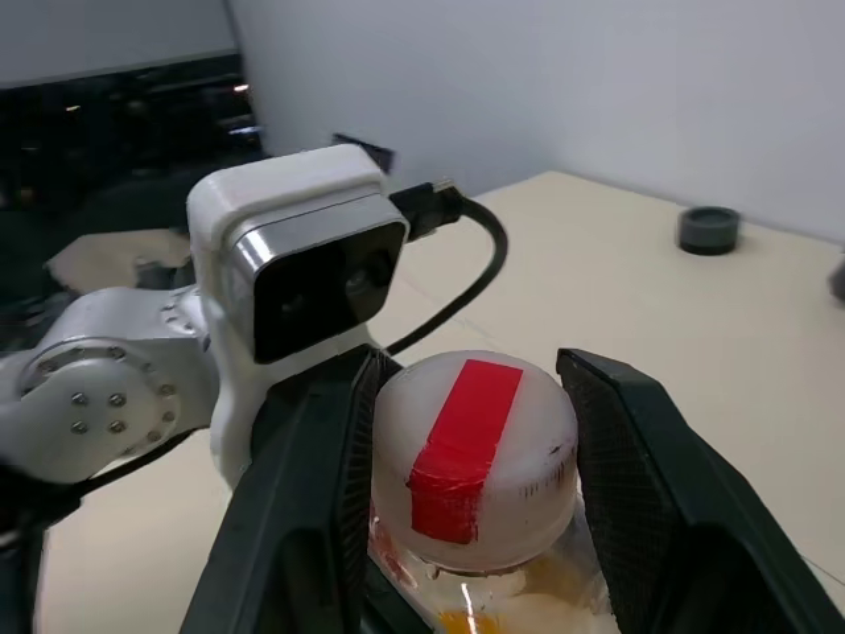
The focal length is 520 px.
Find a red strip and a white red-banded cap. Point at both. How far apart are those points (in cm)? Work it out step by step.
Red strip: pixel (453, 462), depth ≈ 8.1 cm
White red-banded cap: pixel (477, 428), depth ≈ 8.6 cm
Offset across the image ≈ 0.6 cm
Depth offset = 8.6 - 8.1 = 0.5 cm
Straight-line distance = √(offset across the image² + depth offset²) = √(0.6² + 0.5²) = 0.8 cm
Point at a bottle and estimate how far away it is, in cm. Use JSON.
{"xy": [477, 535], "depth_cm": 8.1}
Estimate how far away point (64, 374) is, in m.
0.171
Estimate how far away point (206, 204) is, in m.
0.116
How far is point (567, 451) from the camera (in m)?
0.085
